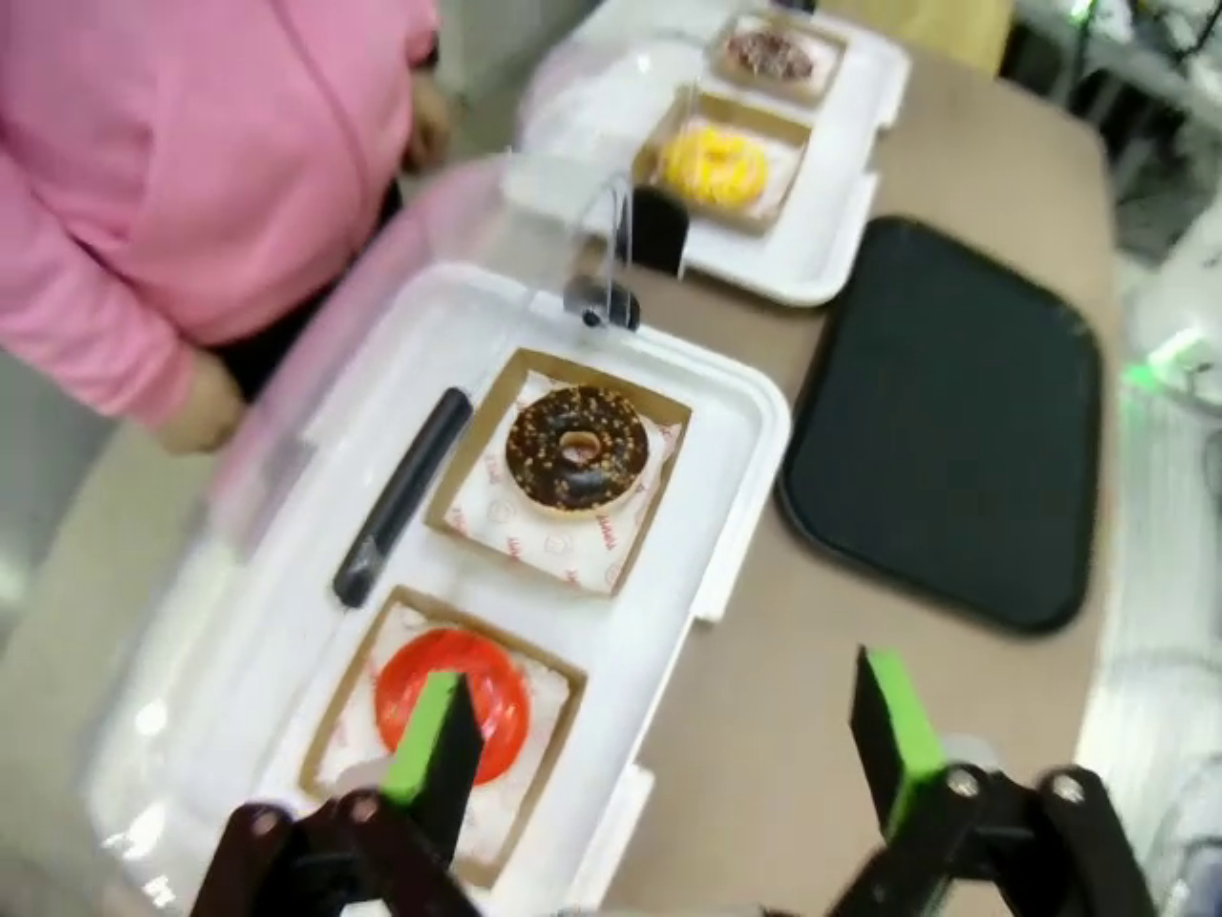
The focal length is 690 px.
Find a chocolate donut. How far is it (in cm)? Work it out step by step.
Position in the image: (579, 444)
Edges: (519, 488), (635, 411)
Apparent size = √((635 − 519)² + (488 − 411)²) = 139 px
Actual size ≈ 9.2 cm
Distance = focal length × actual size ÷ apparent size = 690 × 9.2 ÷ 139 = 45.7 cm
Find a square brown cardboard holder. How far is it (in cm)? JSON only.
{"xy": [482, 874], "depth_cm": 34.8}
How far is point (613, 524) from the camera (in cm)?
45.0
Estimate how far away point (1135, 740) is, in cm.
51.1
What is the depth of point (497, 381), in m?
0.457
